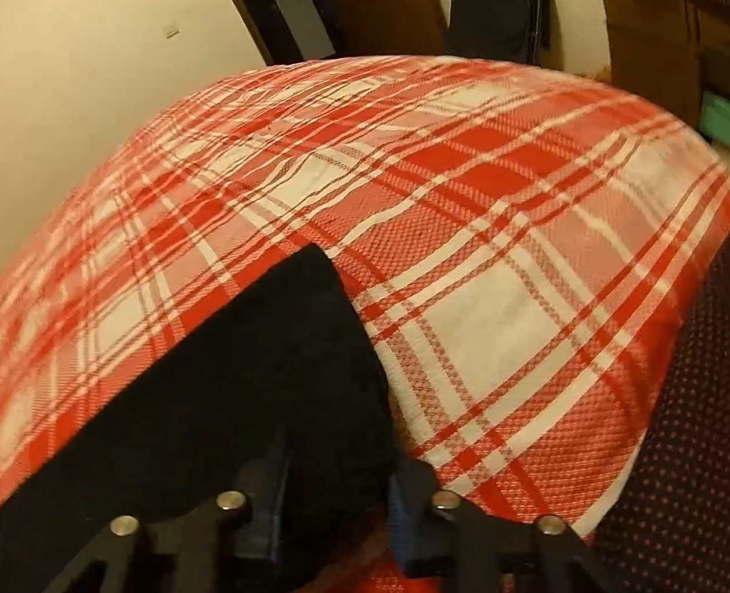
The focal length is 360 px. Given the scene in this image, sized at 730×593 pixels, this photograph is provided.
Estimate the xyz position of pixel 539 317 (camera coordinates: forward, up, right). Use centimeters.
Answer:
(12.0, -0.6, 6.4)

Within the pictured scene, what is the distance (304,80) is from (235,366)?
496 millimetres

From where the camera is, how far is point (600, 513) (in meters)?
0.07

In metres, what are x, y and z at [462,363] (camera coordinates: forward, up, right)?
(0.118, -0.022, 0.034)

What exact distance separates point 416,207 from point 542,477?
133 millimetres

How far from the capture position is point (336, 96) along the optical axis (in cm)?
35.0

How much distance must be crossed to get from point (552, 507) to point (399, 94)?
33.4cm

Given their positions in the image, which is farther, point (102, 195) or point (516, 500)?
point (102, 195)

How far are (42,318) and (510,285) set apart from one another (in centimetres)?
42.1

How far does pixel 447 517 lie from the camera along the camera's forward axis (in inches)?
2.63

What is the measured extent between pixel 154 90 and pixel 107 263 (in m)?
1.84

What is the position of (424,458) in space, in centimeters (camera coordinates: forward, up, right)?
(10.2, -5.0, 1.9)

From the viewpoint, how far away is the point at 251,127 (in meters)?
0.37

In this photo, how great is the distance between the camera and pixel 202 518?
0.06 meters

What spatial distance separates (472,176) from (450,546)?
0.17 m

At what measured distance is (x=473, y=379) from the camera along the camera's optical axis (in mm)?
113

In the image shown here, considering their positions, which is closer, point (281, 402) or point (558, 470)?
point (558, 470)

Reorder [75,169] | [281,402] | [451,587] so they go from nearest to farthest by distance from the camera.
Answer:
[451,587]
[281,402]
[75,169]

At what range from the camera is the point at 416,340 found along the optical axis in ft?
0.42

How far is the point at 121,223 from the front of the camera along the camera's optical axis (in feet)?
1.07

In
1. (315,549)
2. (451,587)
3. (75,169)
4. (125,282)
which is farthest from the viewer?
(75,169)

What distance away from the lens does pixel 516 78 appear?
279 mm

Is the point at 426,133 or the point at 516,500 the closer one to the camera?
the point at 516,500
